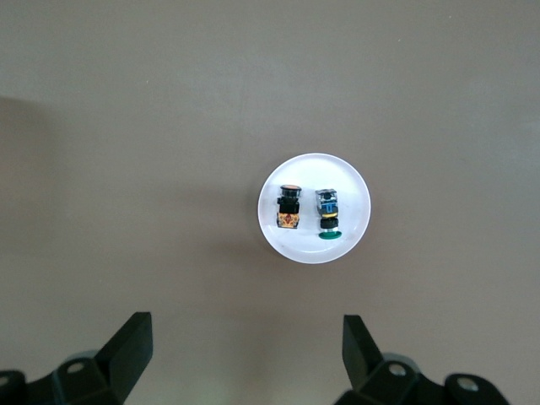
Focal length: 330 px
Where do I need to move, side to side and up and down, to be pointing at the green-capped switch at (328, 215)?
1) 4 in right; 0 in up
2) 4 in left; 0 in up
Answer: 1
Where do I need to move, side to side and up and down, to be pointing at the saucer at (354, 180)?
1) 6 in right; 2 in up
2) 6 in left; 2 in down
3) 6 in right; 2 in down
4) 6 in left; 2 in up
Answer: 1
How far to go forward till I'm level with the saucer at (354, 180)?
1) 6 in
2) 15 in
3) 23 in
4) 10 in
Answer: 2
would 24 in of forward travel leave the gripper short of the green-capped switch at (328, 215)
1) No
2) Yes
Answer: 1
Measure how far the orange switch at (288, 208) is from the gripper's fingertips.
1) 14 in
2) 26 in
3) 46 in
4) 83 in
Answer: 1
